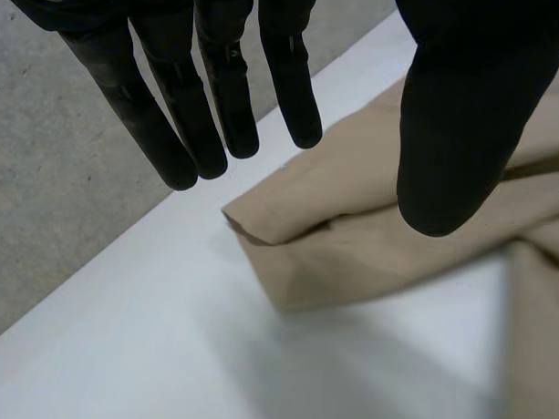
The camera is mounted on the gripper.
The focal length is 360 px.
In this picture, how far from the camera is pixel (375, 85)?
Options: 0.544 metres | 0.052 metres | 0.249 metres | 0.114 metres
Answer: 0.544 metres
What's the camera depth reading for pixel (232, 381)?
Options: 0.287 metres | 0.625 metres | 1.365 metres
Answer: 0.287 metres
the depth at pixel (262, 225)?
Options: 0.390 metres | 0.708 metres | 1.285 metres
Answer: 0.390 metres
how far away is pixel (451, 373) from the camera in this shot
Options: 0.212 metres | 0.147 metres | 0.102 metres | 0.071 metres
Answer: 0.212 metres
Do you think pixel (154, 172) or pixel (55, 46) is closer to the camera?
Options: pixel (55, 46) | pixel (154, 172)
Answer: pixel (55, 46)
